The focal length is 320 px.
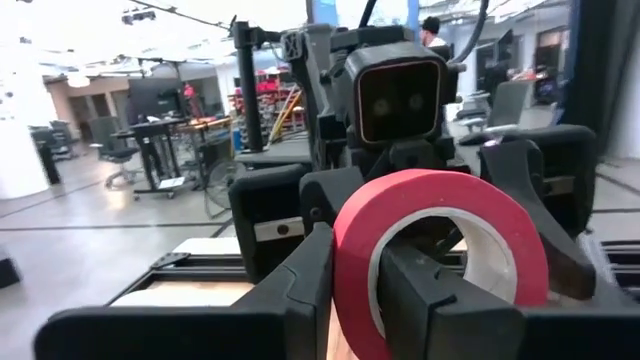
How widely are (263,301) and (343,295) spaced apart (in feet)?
0.11

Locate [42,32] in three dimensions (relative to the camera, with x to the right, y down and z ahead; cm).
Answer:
(-380.9, -204.6, 435.6)

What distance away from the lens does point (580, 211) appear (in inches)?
6.87

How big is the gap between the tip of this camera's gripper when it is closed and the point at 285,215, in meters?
0.07

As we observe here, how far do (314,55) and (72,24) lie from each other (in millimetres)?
5809

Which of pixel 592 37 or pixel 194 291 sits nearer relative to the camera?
pixel 592 37

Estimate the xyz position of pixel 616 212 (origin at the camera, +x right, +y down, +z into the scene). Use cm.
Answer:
(228.4, 22.9, 249.0)

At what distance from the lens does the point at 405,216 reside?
0.293ft

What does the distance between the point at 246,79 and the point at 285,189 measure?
880 millimetres

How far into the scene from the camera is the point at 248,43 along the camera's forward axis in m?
0.96

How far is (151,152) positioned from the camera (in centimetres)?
363.2

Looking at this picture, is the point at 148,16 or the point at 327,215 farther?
the point at 148,16

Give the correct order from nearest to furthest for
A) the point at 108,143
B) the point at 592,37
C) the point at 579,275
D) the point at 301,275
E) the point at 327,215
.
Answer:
the point at 301,275 → the point at 579,275 → the point at 327,215 → the point at 592,37 → the point at 108,143

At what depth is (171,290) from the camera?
0.61m

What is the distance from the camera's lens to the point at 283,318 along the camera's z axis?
0.04 metres

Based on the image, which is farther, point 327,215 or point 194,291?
point 194,291

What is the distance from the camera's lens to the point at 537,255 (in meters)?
0.09

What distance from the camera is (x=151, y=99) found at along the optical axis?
3.66 meters

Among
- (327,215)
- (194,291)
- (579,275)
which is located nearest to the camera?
(579,275)

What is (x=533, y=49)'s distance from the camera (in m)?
3.86

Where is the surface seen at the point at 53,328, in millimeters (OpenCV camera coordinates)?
(-30, 16, 36)

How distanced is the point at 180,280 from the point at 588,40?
0.75m

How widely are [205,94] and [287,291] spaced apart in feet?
16.12

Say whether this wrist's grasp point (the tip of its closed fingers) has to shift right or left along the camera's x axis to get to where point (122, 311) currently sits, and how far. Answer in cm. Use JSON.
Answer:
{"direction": "left", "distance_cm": 3.2}

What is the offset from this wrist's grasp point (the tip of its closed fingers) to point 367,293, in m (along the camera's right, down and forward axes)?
(0.002, 0.011, -0.021)

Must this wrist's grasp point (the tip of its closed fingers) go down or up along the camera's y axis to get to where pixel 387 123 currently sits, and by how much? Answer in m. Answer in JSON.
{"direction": "up", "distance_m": 0.052}

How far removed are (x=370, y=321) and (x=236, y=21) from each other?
3.377ft
